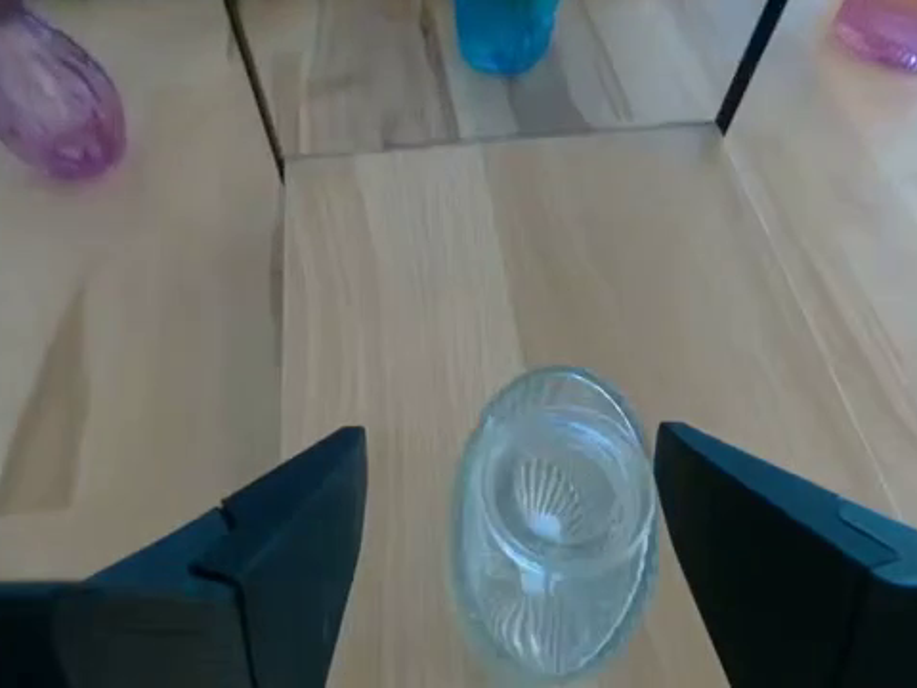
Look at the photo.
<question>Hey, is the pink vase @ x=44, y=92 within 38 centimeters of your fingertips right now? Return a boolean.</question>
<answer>True</answer>
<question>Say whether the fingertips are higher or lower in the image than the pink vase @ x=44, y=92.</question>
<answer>Lower</answer>
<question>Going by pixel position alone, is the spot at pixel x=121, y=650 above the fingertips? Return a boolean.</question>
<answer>False</answer>
